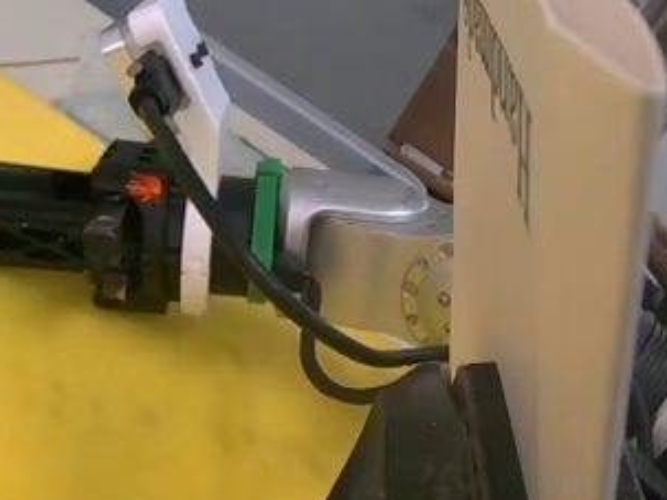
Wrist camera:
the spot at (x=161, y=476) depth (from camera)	275 mm
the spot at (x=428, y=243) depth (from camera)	332 mm
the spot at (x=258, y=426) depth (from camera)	320 mm
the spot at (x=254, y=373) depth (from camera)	350 mm
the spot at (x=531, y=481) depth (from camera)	63 mm
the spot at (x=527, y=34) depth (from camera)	67 mm
